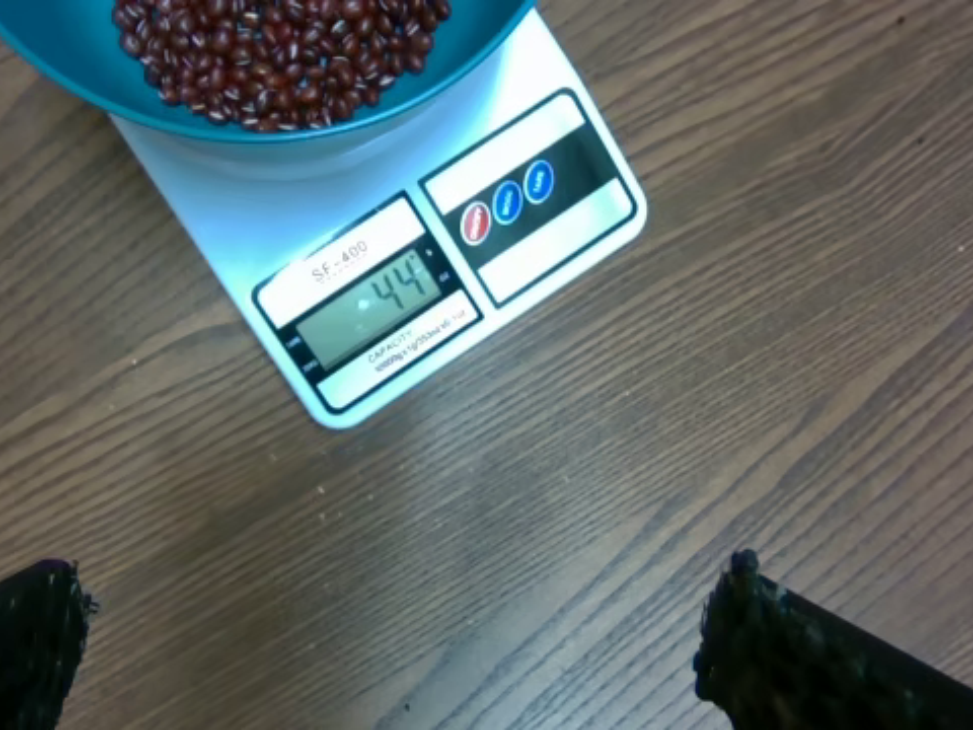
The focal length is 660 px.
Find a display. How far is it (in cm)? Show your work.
Pixel: (388, 297)
Edges: (310, 349), (428, 270)
Size in the image = sqrt((428 - 310)^2 + (349 - 270)^2) = 142 px
Real size ≈ 5.3 cm
Depth = focal length * real size / size in the image = 660 * 5.3 / 142 = 24.6 cm
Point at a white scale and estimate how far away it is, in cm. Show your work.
Pixel: (388, 240)
Edges: (221, 282), (563, 54)
Size in the image = sqrt((563 - 221)^2 + (282 - 54)^2) = 411 px
Real size ≈ 15.2 cm
Depth = focal length * real size / size in the image = 660 * 15.2 / 411 = 24.4 cm
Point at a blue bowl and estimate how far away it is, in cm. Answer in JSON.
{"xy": [59, 31], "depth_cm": 19.0}
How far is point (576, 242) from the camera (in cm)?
25.1
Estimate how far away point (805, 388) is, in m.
0.274
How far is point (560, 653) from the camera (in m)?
0.267
